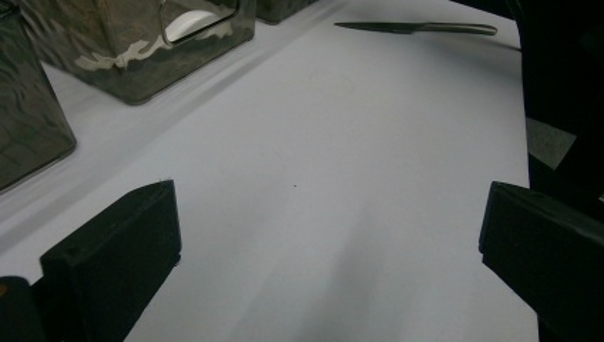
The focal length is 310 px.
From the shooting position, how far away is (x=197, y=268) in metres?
0.141

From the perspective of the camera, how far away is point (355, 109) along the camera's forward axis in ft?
0.805

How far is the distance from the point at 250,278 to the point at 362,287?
0.053 metres

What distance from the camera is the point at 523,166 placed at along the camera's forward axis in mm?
230

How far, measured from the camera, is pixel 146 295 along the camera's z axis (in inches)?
2.96

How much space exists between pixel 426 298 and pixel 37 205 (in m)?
0.195

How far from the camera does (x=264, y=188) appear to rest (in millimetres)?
178

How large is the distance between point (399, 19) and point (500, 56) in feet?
0.423

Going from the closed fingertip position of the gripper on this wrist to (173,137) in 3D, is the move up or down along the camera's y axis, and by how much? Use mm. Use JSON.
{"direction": "up", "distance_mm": 28}

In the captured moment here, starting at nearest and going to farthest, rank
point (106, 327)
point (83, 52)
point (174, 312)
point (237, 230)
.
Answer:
1. point (106, 327)
2. point (174, 312)
3. point (237, 230)
4. point (83, 52)

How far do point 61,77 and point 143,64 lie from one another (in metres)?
0.073

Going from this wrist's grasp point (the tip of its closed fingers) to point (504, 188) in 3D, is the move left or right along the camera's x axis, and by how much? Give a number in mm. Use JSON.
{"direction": "right", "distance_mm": 42}

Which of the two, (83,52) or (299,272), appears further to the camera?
(83,52)

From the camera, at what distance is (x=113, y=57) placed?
182 mm

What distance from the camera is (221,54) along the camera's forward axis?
0.880 feet

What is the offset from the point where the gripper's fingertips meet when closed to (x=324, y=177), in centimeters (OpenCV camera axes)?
(0.4, -0.2, 7.8)

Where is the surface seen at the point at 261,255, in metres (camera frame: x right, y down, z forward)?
(-0.019, 0.041, 0.150)

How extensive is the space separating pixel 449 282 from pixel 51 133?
0.219 m

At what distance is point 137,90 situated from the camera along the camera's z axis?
202mm

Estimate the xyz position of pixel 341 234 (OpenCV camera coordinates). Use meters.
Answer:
(0.022, 0.034, 0.165)

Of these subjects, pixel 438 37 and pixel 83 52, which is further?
pixel 438 37

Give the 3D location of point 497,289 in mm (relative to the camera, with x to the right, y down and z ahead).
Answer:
(101, 61, 156)

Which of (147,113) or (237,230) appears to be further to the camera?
(147,113)

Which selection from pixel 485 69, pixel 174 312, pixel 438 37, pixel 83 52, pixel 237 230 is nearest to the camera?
pixel 174 312

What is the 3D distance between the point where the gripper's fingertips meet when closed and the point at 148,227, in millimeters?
61

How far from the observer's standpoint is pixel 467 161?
223 mm

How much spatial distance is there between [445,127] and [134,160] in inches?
8.86
